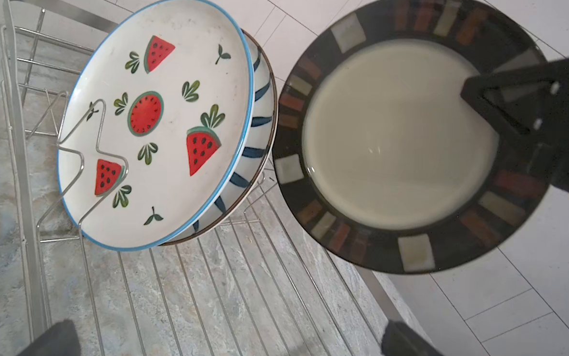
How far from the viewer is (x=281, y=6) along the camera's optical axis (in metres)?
0.612

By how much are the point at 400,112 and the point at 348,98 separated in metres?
0.048

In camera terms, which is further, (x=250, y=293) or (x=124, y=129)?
(x=250, y=293)

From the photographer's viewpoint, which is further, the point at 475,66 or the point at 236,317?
the point at 236,317

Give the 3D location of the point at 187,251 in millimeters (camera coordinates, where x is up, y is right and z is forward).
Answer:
(-76, -110, 351)

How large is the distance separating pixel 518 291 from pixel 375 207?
481 mm

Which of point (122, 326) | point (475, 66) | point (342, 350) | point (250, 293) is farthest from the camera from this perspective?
point (342, 350)

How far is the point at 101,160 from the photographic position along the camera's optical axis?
10.20 inches

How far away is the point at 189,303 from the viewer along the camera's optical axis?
31.5 centimetres

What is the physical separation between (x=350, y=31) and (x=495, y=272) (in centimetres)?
54.5

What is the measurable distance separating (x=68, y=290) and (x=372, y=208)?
0.877 feet

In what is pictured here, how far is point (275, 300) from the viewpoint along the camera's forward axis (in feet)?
1.333

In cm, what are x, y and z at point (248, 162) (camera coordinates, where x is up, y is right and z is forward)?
(1.1, -2.9, 23.7)

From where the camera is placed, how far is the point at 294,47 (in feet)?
2.383

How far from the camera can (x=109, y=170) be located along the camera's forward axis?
25.4 centimetres

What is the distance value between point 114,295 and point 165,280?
0.054 m

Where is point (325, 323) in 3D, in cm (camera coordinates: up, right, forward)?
(-17.6, 4.7, 44.9)

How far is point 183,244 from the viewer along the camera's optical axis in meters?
0.351

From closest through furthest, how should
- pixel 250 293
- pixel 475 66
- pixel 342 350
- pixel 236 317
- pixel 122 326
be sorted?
pixel 122 326 → pixel 475 66 → pixel 236 317 → pixel 250 293 → pixel 342 350

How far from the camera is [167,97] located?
10.04 inches

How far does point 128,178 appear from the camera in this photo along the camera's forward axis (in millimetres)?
248

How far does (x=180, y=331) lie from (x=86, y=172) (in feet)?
0.520
